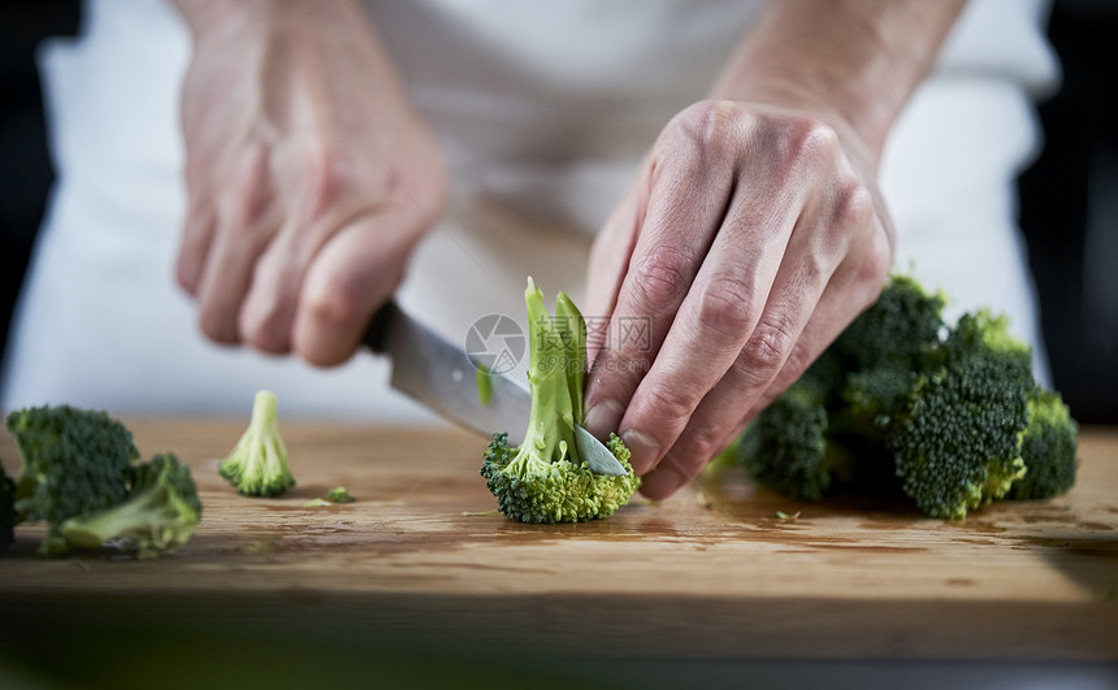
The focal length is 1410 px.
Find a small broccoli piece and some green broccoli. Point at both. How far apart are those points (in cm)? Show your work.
Small broccoli piece: at (551, 432), depth: about 53.1 cm
Green broccoli: at (917, 413), depth: about 56.3 cm
Difference in the image plane: about 14.6 cm
Depth difference = 56.3 - 53.1 = 3.2 cm
Distance = sqrt(difference in the image plane^2 + depth difference^2) = sqrt(14.6^2 + 3.2^2) = 14.9 cm
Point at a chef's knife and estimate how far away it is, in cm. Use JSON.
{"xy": [459, 385], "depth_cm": 62.3}
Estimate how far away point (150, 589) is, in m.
0.457
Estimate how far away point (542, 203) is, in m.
0.847
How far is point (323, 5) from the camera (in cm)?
75.5
